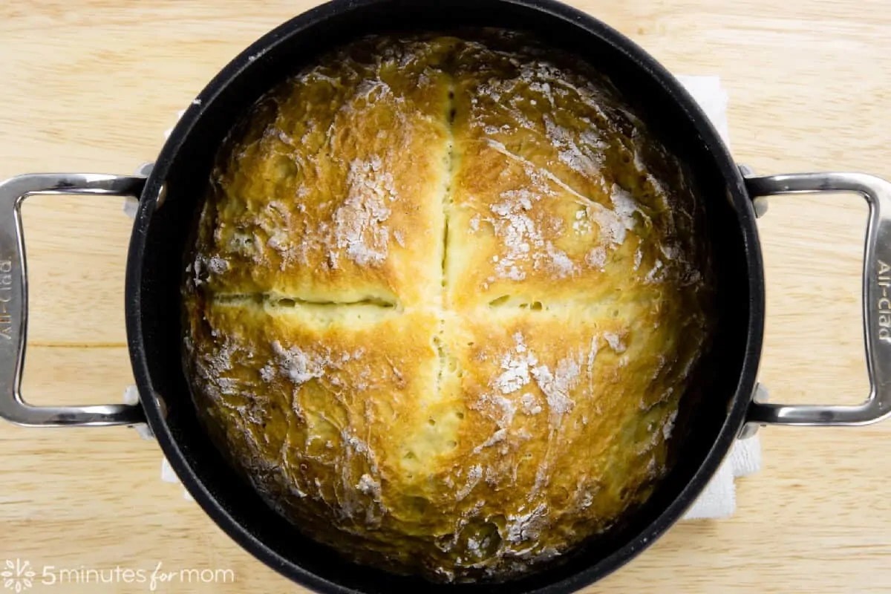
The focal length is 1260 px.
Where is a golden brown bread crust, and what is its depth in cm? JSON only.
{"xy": [446, 304], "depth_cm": 49.7}
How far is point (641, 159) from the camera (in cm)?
52.8
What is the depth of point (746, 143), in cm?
64.9
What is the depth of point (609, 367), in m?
0.510
